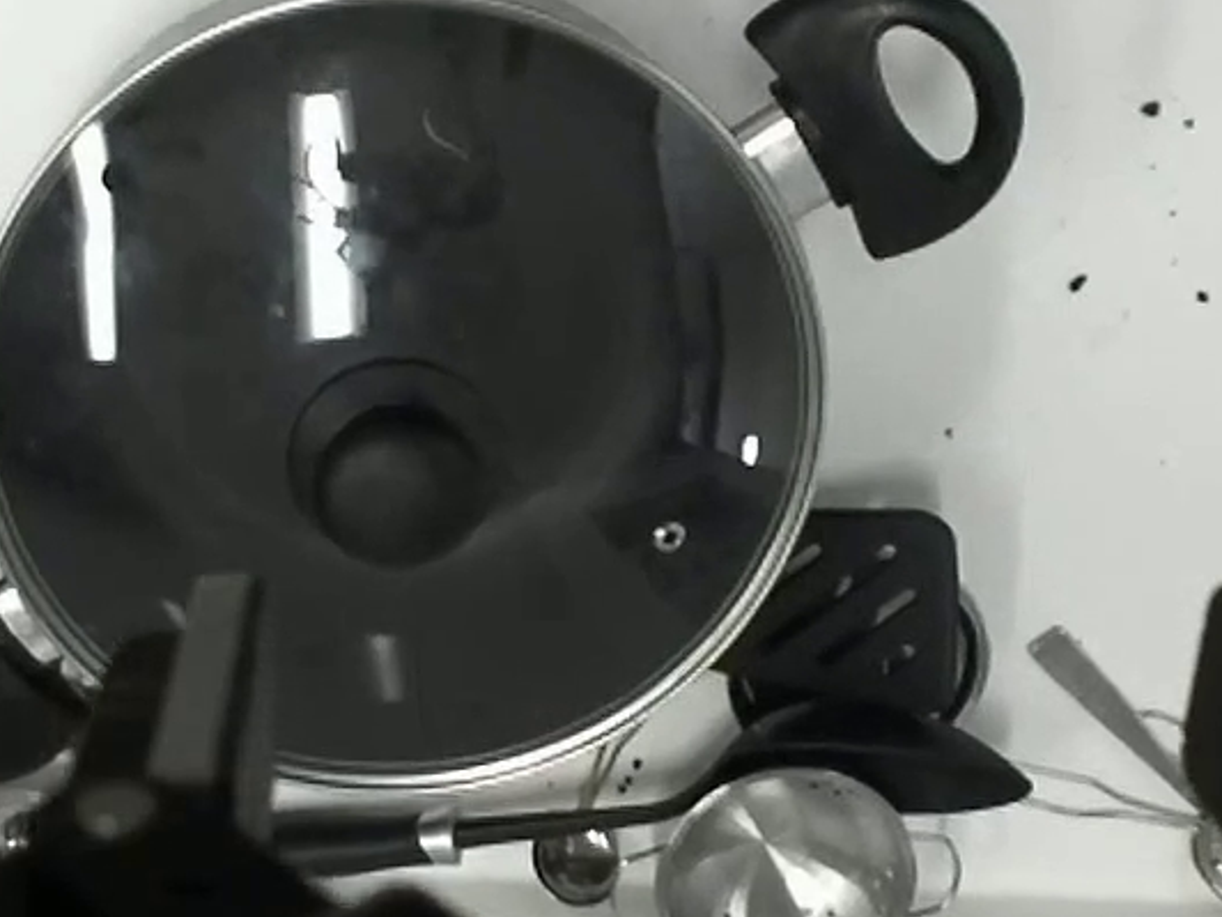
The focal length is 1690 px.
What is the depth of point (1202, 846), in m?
0.688
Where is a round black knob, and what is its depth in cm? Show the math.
Position in the image: (400, 476)
Opposite edges: (340, 547), (457, 430)
Span in pixels = √((457 - 340)² + (547 - 430)²) = 165 px
Actual span ≈ 4.4 cm
Distance = focal length × actual span / span in pixels = 1690 × 4.4 / 165 = 45.1 cm
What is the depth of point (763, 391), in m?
0.495
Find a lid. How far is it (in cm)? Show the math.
Position in the image: (391, 357)
Opposite edges: (36, 189), (765, 574)
Span in pixels = √((765 - 36)² + (574 - 189)²) = 824 px
Actual span ≈ 24.5 cm
Distance = focal length × actual span / span in pixels = 1690 × 24.5 / 824 = 50.2 cm
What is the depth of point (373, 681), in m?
0.531
